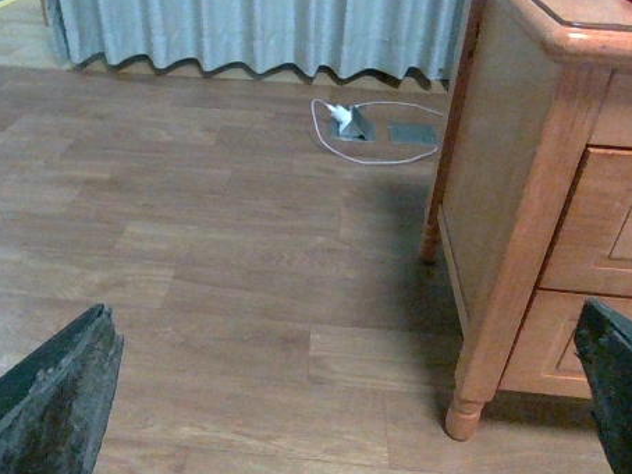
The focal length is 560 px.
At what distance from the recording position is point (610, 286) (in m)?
0.544

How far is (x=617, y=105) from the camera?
0.436 meters

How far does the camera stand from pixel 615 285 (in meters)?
0.542

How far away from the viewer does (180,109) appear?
154.5 cm

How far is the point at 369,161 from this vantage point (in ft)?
4.449

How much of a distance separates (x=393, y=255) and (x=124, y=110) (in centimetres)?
91.0

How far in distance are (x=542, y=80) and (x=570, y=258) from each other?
17.2cm

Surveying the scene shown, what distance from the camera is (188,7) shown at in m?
1.670

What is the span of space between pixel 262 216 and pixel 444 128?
42.4cm

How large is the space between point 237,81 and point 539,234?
1.403m

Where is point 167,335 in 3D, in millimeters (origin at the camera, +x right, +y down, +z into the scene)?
(-227, 150, 845)

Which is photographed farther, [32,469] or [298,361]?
[298,361]

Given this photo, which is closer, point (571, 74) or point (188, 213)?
point (571, 74)

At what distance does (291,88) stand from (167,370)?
1.150 metres

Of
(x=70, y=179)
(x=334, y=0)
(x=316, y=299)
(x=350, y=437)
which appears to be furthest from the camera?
(x=334, y=0)

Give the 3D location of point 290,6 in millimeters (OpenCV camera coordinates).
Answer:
(-79, -705, 1671)

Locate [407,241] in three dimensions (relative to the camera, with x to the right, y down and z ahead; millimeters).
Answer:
(174, 9, 1083)

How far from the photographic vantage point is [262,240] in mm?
1058

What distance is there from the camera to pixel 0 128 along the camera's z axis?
1.382 meters

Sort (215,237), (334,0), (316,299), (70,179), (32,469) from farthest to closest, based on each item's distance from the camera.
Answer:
(334,0) → (70,179) → (215,237) → (316,299) → (32,469)

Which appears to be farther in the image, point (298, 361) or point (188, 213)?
point (188, 213)

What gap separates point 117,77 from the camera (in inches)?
67.84

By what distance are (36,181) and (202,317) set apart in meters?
0.579
